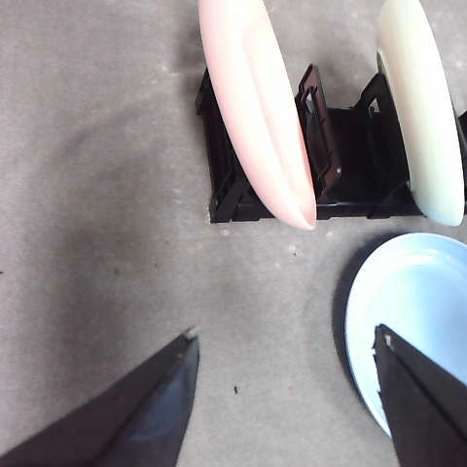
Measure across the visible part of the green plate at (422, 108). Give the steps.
True size ≈ 3.9 cm
Opposite edges: (398, 118), (453, 105)
Size in the image = sqrt((453 - 398)^2 + (118 - 105)^2) = 57 px
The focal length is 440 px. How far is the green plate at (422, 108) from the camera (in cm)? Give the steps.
Depth = focal length * true size / size in the image = 440 * 3.9 / 57 = 30.1 cm
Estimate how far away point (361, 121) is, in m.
0.436
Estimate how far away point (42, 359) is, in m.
0.289
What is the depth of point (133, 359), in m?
0.309
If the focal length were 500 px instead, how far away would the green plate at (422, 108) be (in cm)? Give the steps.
Depth = focal length * true size / size in the image = 500 * 3.9 / 57 = 34.2 cm
